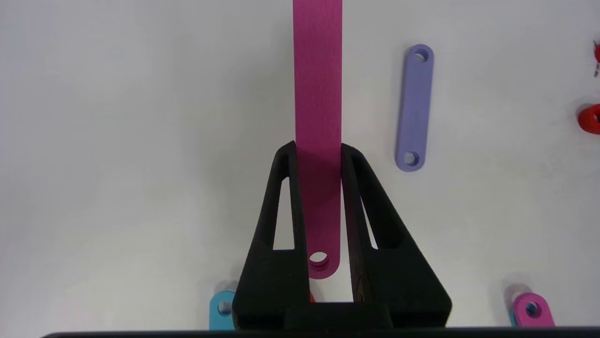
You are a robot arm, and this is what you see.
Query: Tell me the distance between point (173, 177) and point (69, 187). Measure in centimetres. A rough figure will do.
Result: Roughly 7 centimetres.
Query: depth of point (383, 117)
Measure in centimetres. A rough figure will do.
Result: Roughly 21 centimetres.
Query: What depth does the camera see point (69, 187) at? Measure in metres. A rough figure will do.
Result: Roughly 0.21 metres.
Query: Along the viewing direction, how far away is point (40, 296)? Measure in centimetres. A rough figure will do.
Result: Roughly 20 centimetres.
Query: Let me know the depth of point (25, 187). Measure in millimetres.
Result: Roughly 208 millimetres.
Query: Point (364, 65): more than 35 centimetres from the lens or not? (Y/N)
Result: N.
